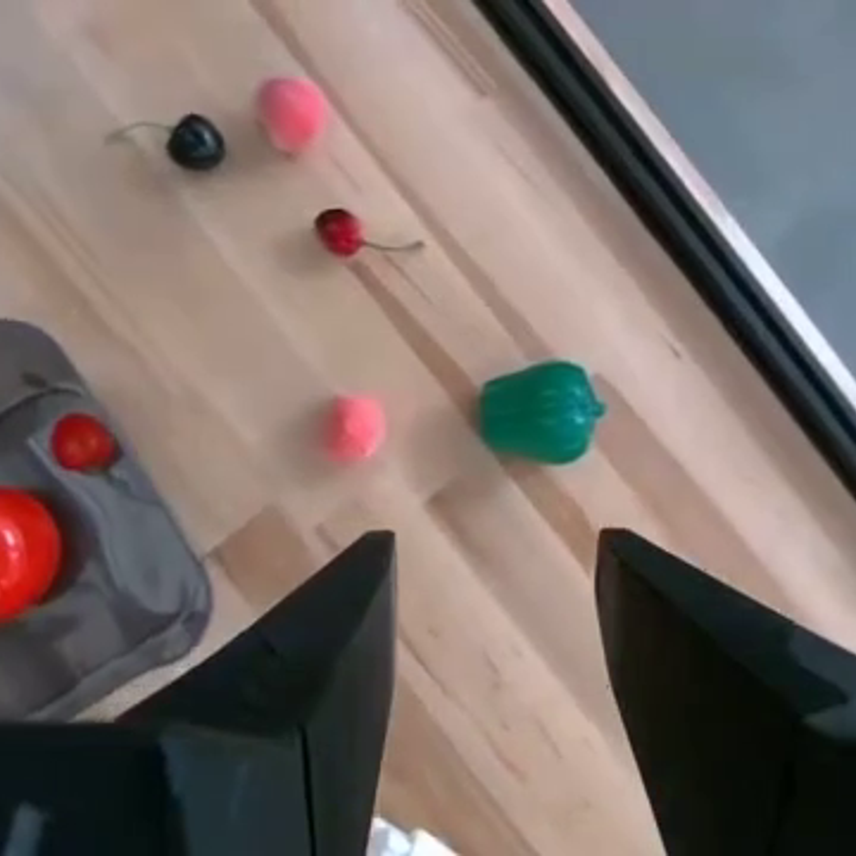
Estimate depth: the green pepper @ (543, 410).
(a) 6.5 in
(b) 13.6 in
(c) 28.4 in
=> b
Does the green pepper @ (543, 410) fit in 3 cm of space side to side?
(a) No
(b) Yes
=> a
